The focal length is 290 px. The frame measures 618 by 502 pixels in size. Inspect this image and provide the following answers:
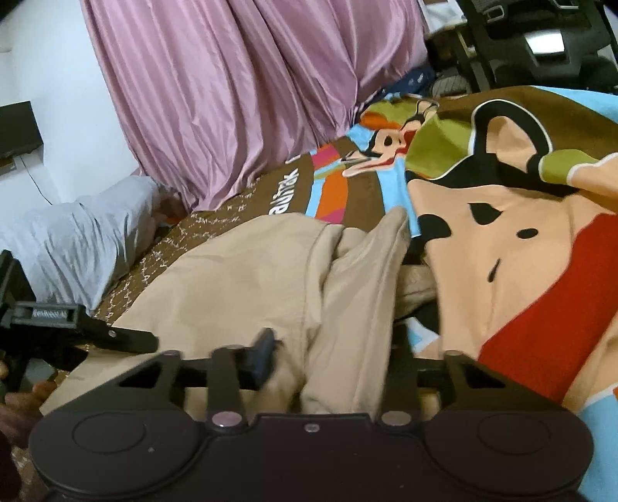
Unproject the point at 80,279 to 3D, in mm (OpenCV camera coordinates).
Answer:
(-791, 46, 752)

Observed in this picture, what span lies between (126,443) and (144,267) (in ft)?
3.135

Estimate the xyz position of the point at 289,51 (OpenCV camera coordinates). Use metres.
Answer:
(-0.104, -0.994, 1.063)

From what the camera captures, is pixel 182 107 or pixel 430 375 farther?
pixel 182 107

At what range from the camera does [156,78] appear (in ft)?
3.433

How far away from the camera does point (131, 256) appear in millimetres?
927

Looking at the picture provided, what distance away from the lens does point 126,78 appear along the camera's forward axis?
102.1 cm

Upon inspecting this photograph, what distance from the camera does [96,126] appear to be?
1.212 m

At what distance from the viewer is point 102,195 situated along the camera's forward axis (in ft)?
3.262

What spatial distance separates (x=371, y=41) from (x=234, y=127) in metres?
0.795

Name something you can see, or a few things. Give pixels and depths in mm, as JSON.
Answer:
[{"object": "grey pillow", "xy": [77, 239], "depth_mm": 792}, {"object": "cartoon-print blanket", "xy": [522, 251], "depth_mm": 135}]

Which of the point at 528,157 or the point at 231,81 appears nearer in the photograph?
the point at 528,157

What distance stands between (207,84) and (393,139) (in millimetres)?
871

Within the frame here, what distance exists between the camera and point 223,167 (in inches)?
43.30

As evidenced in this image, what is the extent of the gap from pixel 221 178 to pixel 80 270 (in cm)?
66.4

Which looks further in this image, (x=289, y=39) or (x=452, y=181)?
(x=289, y=39)

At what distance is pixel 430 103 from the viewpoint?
2.038 ft

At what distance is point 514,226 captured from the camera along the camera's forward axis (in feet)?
0.522
